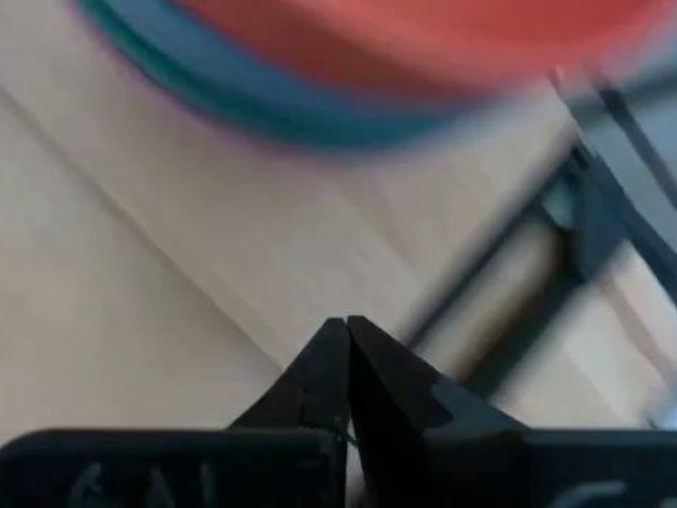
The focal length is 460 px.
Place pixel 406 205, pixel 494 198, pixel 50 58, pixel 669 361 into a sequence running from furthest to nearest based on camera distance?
pixel 669 361 → pixel 494 198 → pixel 406 205 → pixel 50 58

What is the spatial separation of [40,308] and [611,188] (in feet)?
1.152

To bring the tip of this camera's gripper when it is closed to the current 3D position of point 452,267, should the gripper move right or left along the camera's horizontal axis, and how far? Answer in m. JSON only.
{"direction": "right", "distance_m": 0.062}

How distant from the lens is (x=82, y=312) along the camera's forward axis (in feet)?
0.636

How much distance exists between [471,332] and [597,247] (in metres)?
0.113

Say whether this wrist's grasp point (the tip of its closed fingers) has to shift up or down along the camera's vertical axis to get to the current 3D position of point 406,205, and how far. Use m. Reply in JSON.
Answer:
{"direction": "up", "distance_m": 0.045}

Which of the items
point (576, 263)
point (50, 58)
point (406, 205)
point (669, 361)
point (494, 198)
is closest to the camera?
point (50, 58)

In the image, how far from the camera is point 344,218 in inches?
8.98

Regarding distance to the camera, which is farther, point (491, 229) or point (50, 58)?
point (491, 229)

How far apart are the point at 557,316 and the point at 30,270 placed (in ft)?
0.976

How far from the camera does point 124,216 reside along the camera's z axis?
20.2 centimetres

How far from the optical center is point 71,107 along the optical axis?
0.600 ft

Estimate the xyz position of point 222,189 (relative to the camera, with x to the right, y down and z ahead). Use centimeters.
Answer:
(-5.3, -2.9, 20.4)

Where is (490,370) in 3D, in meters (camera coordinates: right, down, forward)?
(0.088, 0.069, 0.276)

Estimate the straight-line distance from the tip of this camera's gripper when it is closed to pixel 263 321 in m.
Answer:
0.107

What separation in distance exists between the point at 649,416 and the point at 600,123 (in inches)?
56.42

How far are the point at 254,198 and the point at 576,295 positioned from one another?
8.72 inches

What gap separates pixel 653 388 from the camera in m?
0.337

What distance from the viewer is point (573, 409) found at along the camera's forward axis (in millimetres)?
303

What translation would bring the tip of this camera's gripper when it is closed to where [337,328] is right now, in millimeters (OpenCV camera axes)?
(-1, -3, -11)

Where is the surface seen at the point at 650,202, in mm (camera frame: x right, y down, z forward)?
(1039, -172, 1611)

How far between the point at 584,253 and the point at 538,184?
0.188 ft

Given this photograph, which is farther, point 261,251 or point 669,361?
point 669,361

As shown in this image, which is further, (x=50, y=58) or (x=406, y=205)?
(x=406, y=205)

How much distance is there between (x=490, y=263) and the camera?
0.281 meters

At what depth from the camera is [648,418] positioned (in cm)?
33.5

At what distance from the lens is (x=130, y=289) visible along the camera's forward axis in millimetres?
202
